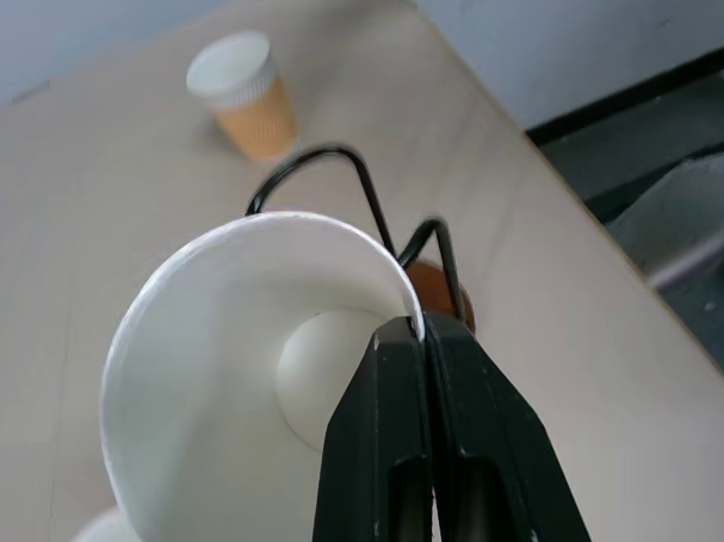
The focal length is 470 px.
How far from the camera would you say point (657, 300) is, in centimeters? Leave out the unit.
27
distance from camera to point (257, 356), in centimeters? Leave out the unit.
15
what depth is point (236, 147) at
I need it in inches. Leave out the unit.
16
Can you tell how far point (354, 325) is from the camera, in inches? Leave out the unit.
6
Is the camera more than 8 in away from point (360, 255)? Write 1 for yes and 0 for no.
0
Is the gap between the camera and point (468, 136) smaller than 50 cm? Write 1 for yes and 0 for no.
1
